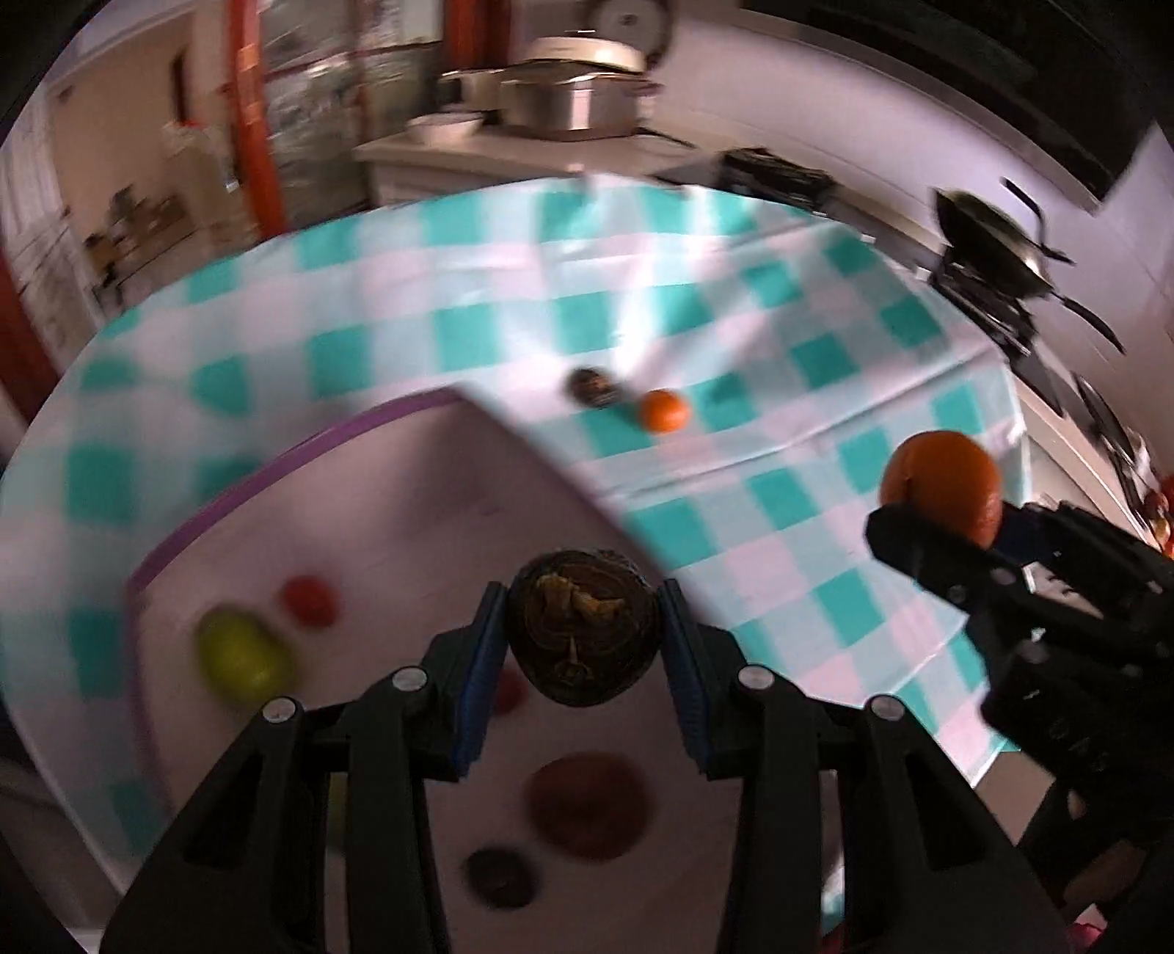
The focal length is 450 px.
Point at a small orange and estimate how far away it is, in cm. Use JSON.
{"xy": [665, 412], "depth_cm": 38.6}
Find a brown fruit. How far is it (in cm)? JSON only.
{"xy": [588, 808], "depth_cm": 17.4}
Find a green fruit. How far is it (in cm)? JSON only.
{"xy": [239, 654], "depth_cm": 18.9}
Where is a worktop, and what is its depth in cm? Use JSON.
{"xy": [808, 529], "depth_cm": 35.0}
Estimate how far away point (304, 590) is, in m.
0.248
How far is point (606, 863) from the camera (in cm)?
19.5
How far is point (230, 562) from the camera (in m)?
0.204
